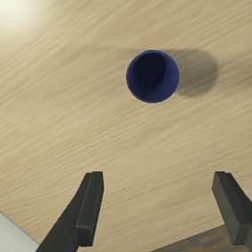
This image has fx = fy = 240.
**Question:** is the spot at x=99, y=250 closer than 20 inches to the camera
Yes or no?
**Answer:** No.

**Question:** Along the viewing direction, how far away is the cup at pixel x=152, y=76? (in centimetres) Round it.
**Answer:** Maybe 43 centimetres.

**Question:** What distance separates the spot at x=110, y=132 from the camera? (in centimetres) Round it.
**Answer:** It's about 49 centimetres away.

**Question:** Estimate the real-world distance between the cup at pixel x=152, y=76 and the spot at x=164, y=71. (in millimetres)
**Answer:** They're about 23 millimetres apart.

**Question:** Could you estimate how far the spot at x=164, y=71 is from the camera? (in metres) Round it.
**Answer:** Roughly 0.42 metres.

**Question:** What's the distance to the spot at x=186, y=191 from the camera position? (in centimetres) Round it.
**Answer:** About 55 centimetres.

